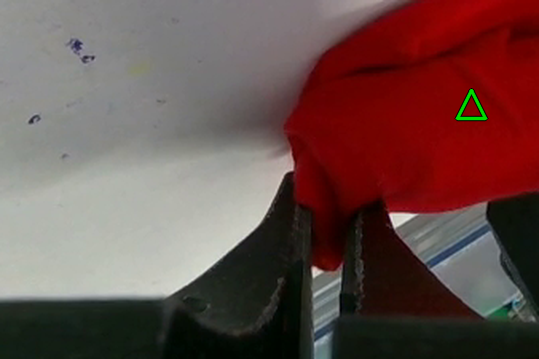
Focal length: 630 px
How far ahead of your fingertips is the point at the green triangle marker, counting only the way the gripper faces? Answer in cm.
0.5
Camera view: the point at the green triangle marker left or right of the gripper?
right
